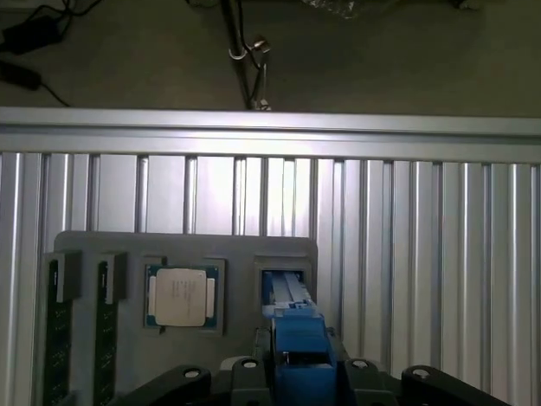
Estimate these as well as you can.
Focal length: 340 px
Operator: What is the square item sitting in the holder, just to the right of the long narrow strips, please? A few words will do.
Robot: A computer processor chip
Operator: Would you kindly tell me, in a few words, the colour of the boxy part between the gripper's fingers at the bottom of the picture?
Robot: Bright blue
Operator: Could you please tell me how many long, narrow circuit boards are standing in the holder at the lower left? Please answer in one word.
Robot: Two
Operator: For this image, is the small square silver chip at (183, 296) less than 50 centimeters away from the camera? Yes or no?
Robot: Yes
